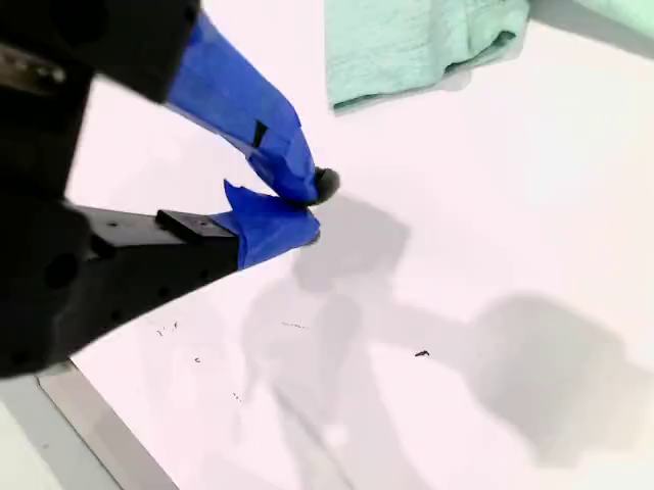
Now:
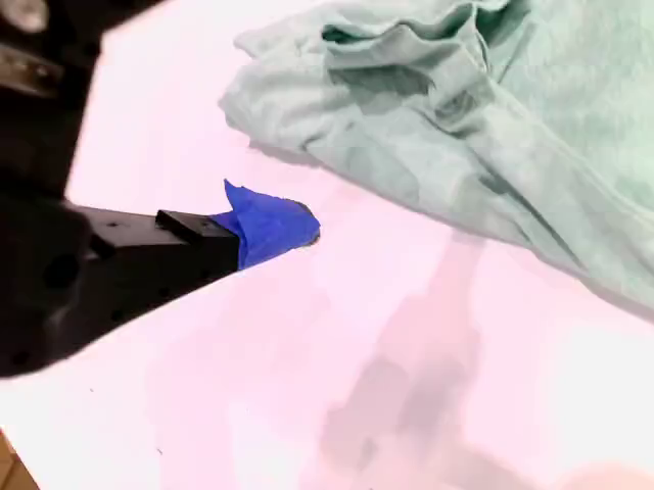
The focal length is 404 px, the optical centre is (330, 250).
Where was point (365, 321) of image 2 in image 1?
[466, 152]
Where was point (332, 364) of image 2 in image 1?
[408, 208]
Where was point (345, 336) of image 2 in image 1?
[433, 172]
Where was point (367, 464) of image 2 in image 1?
[446, 332]
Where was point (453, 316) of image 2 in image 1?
[618, 151]
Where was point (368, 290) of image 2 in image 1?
[477, 108]
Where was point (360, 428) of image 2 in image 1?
[441, 289]
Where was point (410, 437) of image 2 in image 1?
[516, 305]
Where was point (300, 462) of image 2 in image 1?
[352, 322]
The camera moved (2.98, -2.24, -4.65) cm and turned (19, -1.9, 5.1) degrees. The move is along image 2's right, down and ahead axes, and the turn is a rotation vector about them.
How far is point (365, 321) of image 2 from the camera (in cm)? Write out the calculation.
Match in image 1: (466, 152)
Lens distortion: small
Without the rotation = (466, 152) rotated by (-19, 1.9, -5.1) degrees = (474, 275)
Parallax in x = 474 - 365 = 109 px
Pixels from centre = 474 - 330 = 144 px
Depth = (focal length · move right - pixels from centre · move ahead) / parallax = (404 · 2.98 - 144 · (-4.65)) / 109 = (1203.92 - (-669.6)) / 109 = 1873.52 / 109 = 17.2 cm
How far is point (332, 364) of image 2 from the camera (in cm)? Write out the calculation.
Match in image 1: (408, 208)
Lens distortion: small
Without the rotation = (408, 208) rotated by (-19, 1.9, -5.1) degrees = (426, 336)
Parallax in x = 426 - 332 = 94 px
Pixels from centre = 426 - 330 = 96 px
Depth = (focal length · move right - pixels from centre · move ahead) / parallax = (404 · 2.98 - 96 · (-4.65)) / 94 = (1203.92 - (-446.4)) / 94 = 1650.32 / 94 = 17.6 cm
